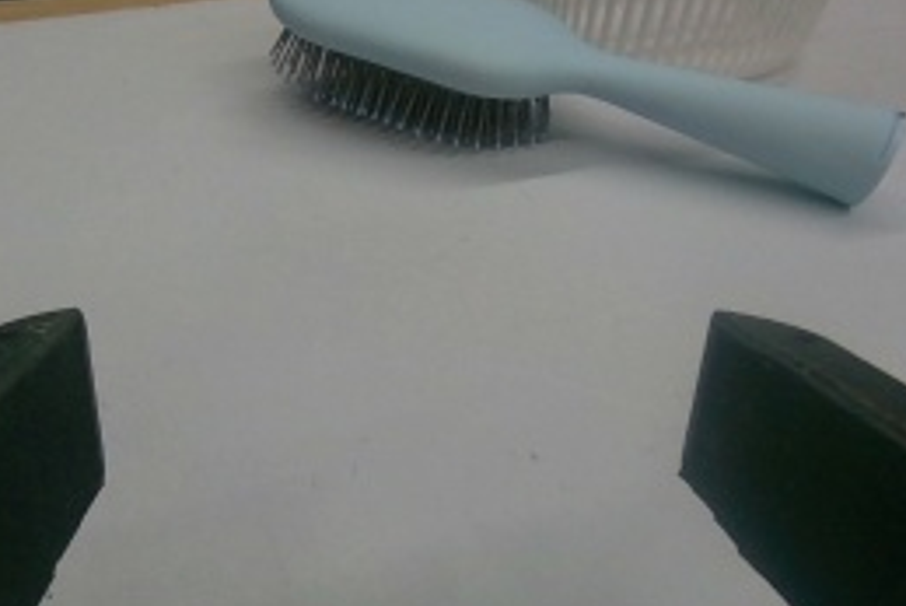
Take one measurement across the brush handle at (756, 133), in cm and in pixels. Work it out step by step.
Physical size ≈ 8.3 cm
Edge pixels: (621, 107), (888, 160)
Apparent size = √((888 − 621)² + (160 − 107)²) = 272 px
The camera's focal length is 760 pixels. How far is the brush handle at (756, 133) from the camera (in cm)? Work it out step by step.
Depth = focal length × physical size ÷ apparent size = 760 × 8.3 ÷ 272 = 23.2 cm
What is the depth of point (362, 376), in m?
0.191
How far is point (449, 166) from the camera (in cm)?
26.5
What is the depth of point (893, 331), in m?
0.208
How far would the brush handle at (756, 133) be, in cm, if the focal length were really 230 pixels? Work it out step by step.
Depth = focal length × physical size ÷ apparent size = 230 × 8.3 ÷ 272 = 7.0 cm
